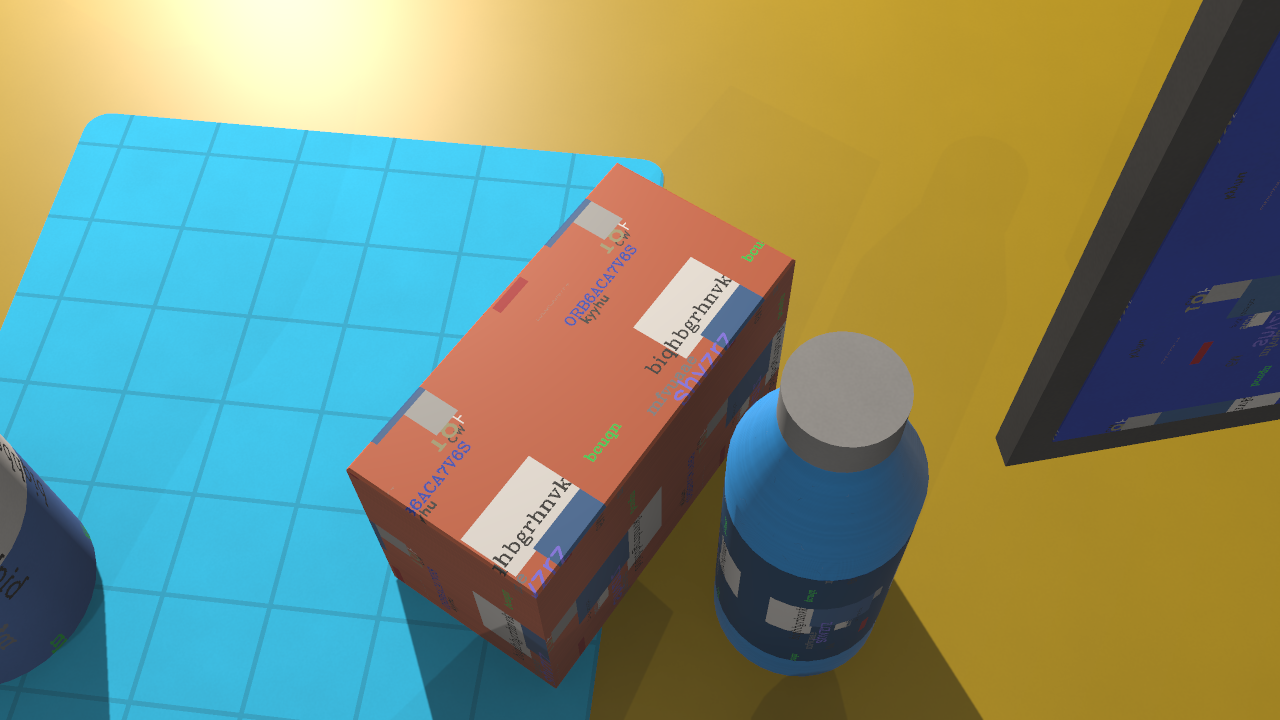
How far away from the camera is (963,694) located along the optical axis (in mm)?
407

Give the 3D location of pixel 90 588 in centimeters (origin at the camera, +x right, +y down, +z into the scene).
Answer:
(-16.9, 7.0, 41.8)

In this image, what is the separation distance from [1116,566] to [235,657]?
275 mm

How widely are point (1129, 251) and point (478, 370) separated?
7.22 inches

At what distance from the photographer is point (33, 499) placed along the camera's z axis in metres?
0.381

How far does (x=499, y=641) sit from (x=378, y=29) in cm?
26.5

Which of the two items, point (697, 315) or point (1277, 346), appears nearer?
point (1277, 346)

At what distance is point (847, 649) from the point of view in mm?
399

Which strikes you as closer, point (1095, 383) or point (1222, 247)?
point (1222, 247)

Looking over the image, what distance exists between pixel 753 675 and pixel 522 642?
73 millimetres

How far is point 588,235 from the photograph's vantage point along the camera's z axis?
15.59 inches

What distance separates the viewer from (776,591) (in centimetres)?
35.6

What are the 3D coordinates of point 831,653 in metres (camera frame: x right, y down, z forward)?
(0.056, 0.085, 0.395)

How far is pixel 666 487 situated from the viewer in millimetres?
398

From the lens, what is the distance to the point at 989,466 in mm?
445

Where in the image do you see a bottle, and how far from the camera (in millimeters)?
[818,505], 320 millimeters

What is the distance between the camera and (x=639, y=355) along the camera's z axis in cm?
37.5

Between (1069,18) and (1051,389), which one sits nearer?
(1051,389)
